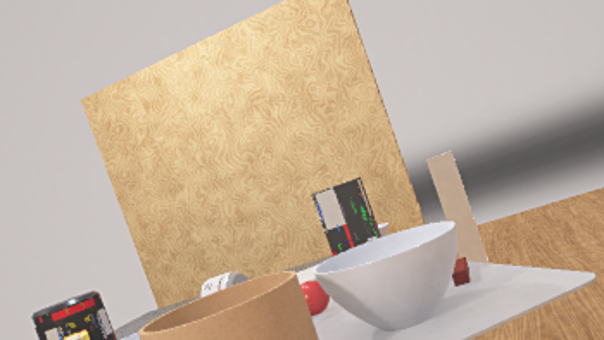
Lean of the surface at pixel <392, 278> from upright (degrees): 20
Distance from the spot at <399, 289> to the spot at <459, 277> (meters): 0.131
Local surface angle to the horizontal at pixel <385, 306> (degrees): 56
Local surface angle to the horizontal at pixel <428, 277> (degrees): 63
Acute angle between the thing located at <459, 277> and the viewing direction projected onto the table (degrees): 16
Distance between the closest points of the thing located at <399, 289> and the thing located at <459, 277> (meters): 0.032
